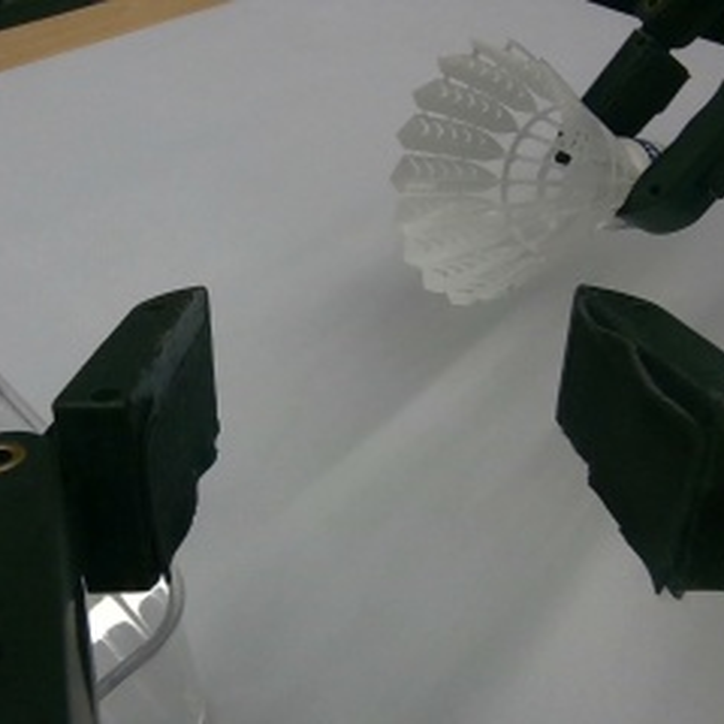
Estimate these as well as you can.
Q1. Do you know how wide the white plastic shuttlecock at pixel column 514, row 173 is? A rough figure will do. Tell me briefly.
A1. Best guess: 5 centimetres.

